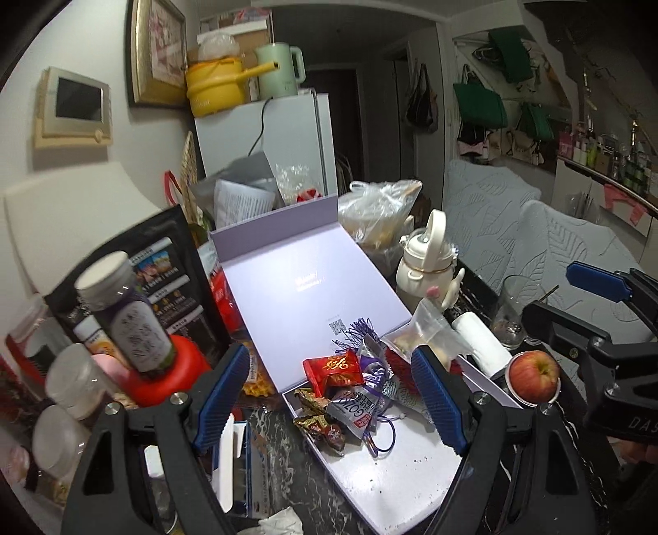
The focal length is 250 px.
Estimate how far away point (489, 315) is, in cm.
41.9
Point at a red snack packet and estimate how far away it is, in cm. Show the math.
Pixel: (339, 370)
Edges: (308, 379), (359, 365)
Size in the image = sqrt((359 - 308)^2 + (379 - 365)^2) = 53 px
Real size ≈ 6.2 cm
Distance = focal length * real size / size in the image = 250 * 6.2 / 53 = 29.2 cm
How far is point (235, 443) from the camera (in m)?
0.214
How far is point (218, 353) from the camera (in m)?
0.349
